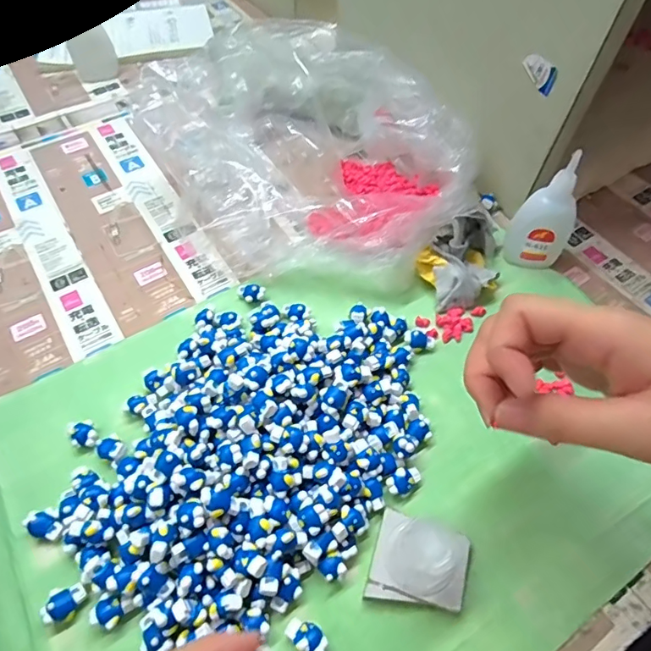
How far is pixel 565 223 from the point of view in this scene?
0.365 m

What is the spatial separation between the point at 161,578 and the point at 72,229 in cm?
29.7

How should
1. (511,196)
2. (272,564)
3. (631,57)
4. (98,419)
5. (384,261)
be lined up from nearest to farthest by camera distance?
1. (272,564)
2. (98,419)
3. (384,261)
4. (511,196)
5. (631,57)

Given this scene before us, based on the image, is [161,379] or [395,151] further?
[395,151]

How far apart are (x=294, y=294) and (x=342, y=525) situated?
18.3 centimetres

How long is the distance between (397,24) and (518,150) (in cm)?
17.9

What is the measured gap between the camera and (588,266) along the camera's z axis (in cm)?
39.6

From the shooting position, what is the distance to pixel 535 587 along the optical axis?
0.262 meters

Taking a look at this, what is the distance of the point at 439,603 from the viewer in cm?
24.9

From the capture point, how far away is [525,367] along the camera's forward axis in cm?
20.1

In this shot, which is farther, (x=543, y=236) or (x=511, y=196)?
(x=511, y=196)

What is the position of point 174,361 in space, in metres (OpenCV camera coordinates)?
(-0.103, 0.025, 0.328)

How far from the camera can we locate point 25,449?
11.89 inches

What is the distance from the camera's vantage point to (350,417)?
29.4 centimetres

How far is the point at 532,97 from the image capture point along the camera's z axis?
0.363 metres

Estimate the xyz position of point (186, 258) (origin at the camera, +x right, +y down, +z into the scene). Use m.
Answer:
(-0.114, -0.055, 0.393)

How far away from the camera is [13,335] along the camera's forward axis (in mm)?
349

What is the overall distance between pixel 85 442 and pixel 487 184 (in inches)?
14.84

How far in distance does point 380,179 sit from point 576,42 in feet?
0.566

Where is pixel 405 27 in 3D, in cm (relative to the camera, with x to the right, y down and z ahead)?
(7.5, -27.7, 44.6)

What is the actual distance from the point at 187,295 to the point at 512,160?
0.938ft

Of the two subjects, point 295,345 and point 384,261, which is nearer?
point 295,345

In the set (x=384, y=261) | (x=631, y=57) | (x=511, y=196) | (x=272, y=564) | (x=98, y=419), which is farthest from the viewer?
(x=631, y=57)
